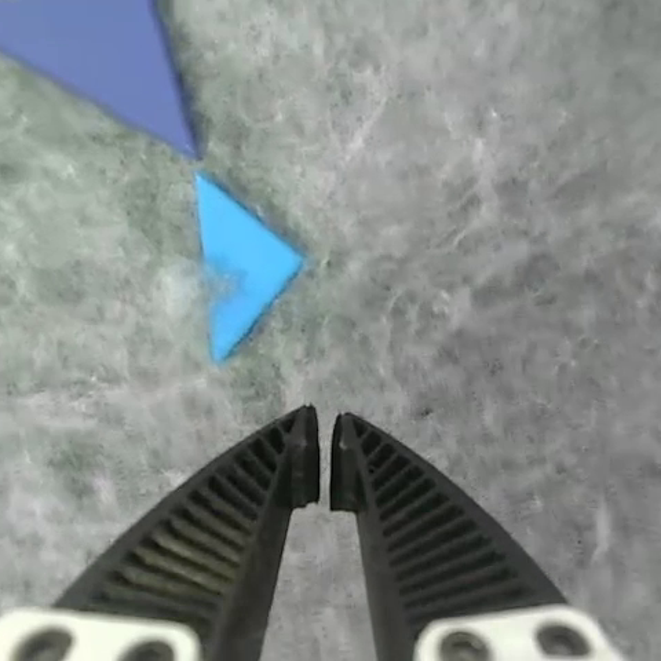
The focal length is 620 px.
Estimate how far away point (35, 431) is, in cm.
16.1
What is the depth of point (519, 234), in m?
0.161
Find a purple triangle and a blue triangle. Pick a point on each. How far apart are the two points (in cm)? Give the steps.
Purple triangle: pixel (94, 54), depth ≈ 15.1 cm
Blue triangle: pixel (238, 274), depth ≈ 15.5 cm
Gap in the image plane ≈ 6.3 cm
Depth gap = 15.5 - 15.1 = 0.4 cm
Total distance = √(gap in the image plane² + depth gap²) = √(6.3² + 0.4²) = 6.3 cm
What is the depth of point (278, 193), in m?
0.160
